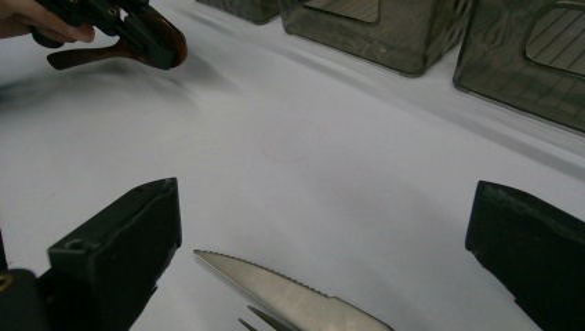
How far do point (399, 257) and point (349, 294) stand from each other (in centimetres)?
2.8

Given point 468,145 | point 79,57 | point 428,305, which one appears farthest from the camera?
point 79,57

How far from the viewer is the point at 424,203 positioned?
0.150 metres

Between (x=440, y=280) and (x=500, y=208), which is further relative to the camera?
(x=440, y=280)

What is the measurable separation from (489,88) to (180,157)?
20.3cm

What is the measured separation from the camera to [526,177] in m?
0.150

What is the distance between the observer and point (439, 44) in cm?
21.0

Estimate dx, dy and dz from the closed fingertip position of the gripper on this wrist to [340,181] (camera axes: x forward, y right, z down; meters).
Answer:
(0.055, 0.018, 0.002)

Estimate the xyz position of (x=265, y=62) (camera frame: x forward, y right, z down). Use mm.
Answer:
(261, -23, -90)

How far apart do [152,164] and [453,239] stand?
0.602 feet

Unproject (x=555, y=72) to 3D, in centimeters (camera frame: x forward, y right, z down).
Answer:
(15.4, 13.6, -4.8)

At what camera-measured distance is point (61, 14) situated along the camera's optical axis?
217 mm

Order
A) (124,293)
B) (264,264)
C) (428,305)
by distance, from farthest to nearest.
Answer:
1. (264,264)
2. (428,305)
3. (124,293)

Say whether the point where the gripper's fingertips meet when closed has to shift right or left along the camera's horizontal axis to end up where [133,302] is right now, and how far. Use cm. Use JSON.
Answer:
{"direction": "left", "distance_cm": 4.3}

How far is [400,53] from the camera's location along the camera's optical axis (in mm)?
210

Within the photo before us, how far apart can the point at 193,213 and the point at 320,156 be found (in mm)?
81

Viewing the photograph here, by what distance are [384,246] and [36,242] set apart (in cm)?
19.7

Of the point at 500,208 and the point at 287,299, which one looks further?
the point at 287,299

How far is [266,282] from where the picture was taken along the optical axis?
0.137 meters

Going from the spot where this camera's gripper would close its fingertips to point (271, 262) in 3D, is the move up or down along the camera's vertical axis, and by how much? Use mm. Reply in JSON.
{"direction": "down", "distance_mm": 40}

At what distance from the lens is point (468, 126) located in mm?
178

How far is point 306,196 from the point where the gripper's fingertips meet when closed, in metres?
0.054

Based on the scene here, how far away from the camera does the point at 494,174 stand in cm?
15.4

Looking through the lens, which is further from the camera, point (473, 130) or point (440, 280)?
point (473, 130)

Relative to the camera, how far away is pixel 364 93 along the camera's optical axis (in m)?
0.213

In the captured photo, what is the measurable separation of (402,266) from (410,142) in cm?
7.7

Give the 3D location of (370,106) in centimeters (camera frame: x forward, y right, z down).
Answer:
(20.3, 5.3, -4.0)
